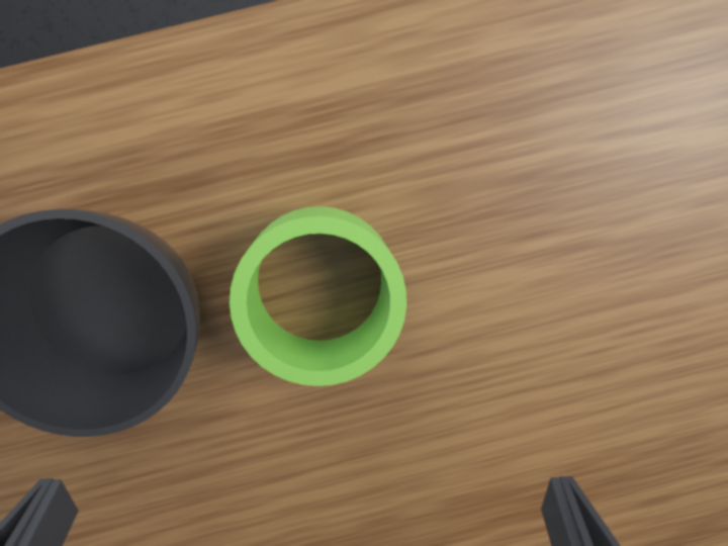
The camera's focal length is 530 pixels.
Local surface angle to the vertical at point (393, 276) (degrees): 90
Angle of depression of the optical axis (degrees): 76
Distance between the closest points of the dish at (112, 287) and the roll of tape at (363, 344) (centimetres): 1.8
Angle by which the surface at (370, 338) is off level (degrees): 90
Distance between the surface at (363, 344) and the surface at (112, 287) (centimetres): 15.4
